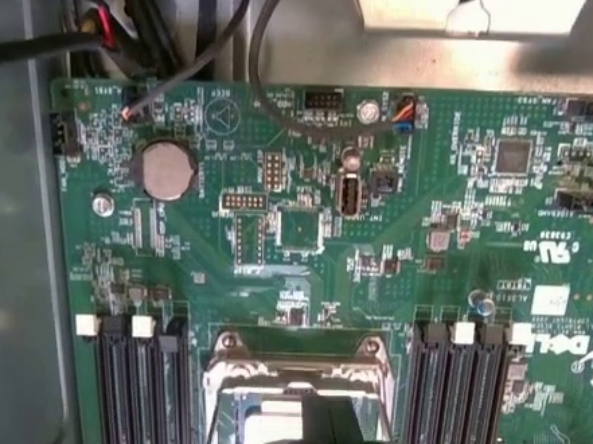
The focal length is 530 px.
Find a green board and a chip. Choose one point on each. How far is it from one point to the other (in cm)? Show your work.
Green board: pixel (257, 254), depth ≈ 19.7 cm
Chip: pixel (514, 151), depth ≈ 18.2 cm
Difference in the image plane ≈ 9.6 cm
Depth difference = 19.7 − 18.2 = 1.5 cm
Straight-line distance = √(difference in the image plane² + depth difference²) = √(9.6² + 1.5²) = 9.7 cm
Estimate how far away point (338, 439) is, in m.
0.120
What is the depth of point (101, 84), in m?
0.181
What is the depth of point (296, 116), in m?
0.183
